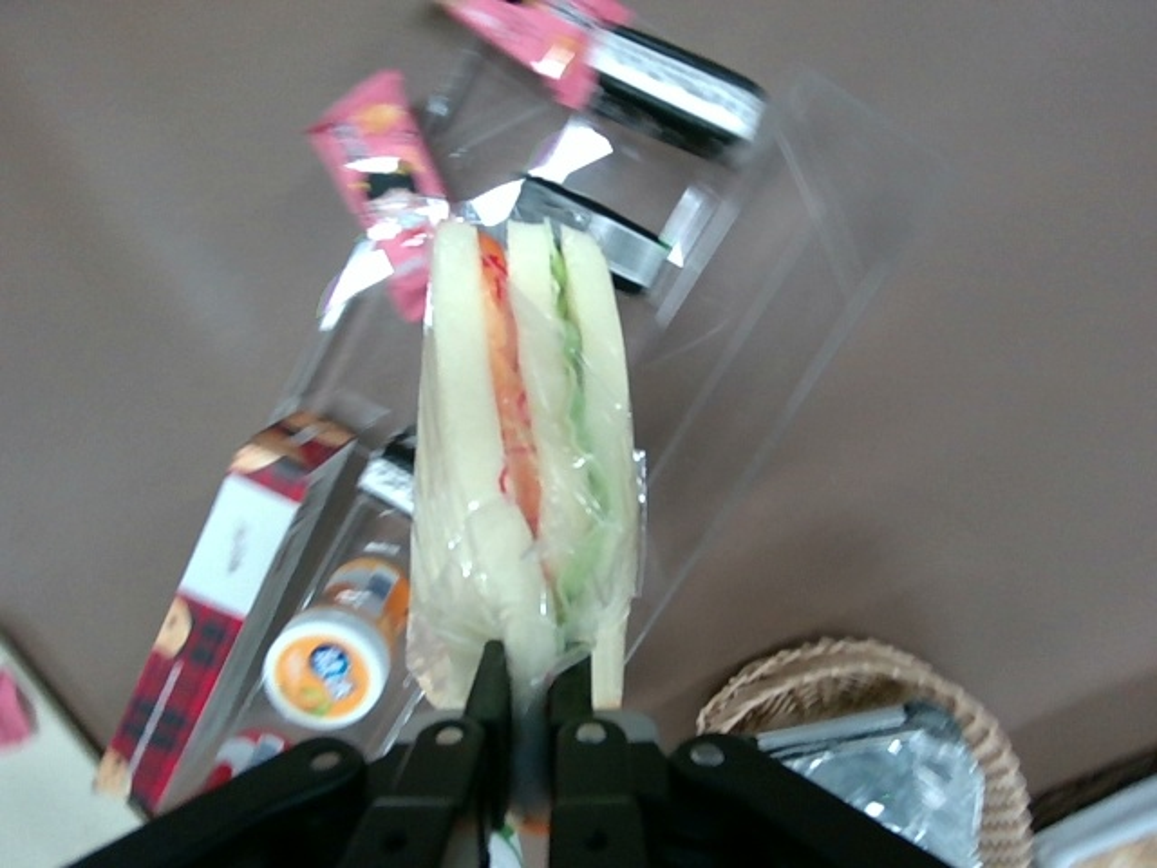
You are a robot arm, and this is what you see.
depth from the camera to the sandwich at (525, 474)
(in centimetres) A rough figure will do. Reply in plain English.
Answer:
I'd estimate 16 centimeters.
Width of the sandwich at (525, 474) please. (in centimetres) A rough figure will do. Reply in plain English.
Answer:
roughly 5 centimeters
